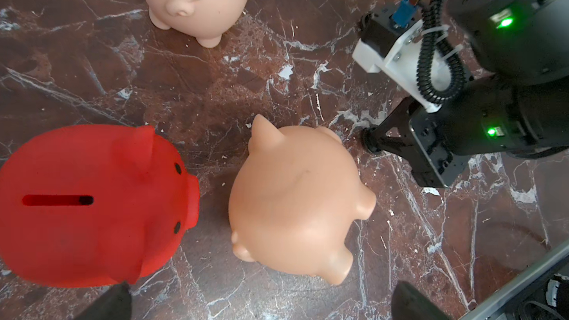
[request] The tipped piggy bank @ (295, 203) — how far ahead of the fingertips along the approach axis, in m?
[reply] 0.083 meters
[request] camera to the red piggy bank @ (80, 207) distance pls
Report lengths in m.
[reply] 0.138 meters
[request] Does the end effector need a leftward or rightward shift to align with the red piggy bank @ (80, 207)?
[reply] left
[request] Does the tipped piggy bank @ (295, 203) lie left or right of the jaws?
[reply] right
